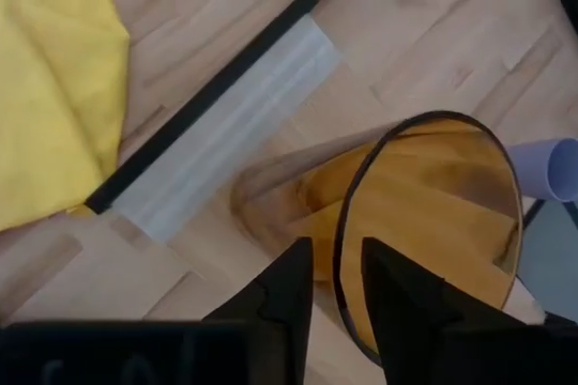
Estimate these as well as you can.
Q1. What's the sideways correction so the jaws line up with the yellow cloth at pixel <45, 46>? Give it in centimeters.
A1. It's 25.1 cm to the left.

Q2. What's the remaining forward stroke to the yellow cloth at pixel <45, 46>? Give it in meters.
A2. Looks like 0.245 m.

